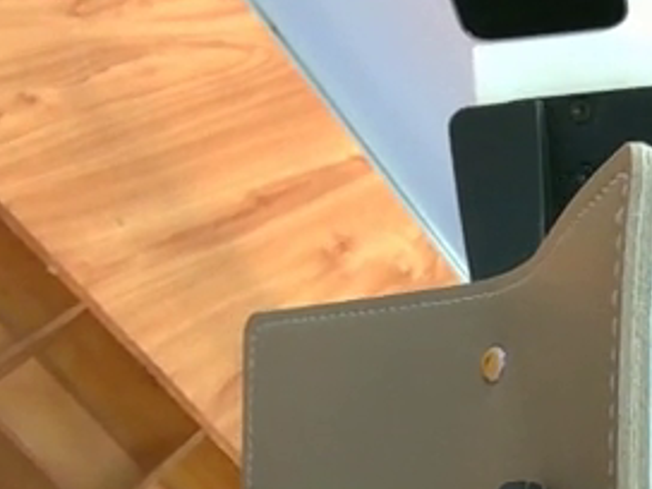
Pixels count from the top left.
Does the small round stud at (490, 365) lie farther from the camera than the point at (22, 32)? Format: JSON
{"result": false}
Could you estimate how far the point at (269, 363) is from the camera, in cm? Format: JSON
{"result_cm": 18.8}
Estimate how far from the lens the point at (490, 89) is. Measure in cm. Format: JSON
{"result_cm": 25.4}
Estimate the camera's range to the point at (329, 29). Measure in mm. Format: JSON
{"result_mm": 977}
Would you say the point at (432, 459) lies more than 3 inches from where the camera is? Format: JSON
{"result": true}
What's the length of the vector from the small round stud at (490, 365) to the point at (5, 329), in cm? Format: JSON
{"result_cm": 46.2}
